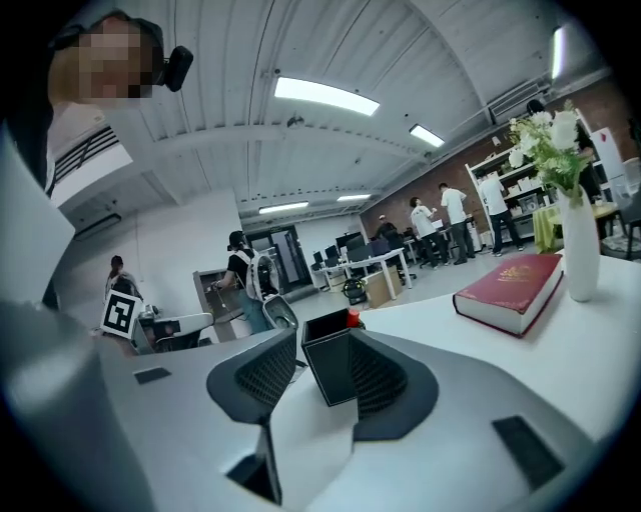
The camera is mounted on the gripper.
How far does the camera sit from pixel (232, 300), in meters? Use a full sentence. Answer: From the viewpoint of this photo, pixel (232, 300) is 1.838 meters away.
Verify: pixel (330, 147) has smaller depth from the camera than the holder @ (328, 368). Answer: no
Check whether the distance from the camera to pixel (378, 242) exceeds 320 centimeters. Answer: no
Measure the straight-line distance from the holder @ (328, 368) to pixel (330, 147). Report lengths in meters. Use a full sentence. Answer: The holder @ (328, 368) and pixel (330, 147) sit about 3.091 meters from each other.
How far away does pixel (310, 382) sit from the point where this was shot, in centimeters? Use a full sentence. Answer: The camera sees pixel (310, 382) at a depth of 23.8 centimeters.
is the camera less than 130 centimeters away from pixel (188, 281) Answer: no
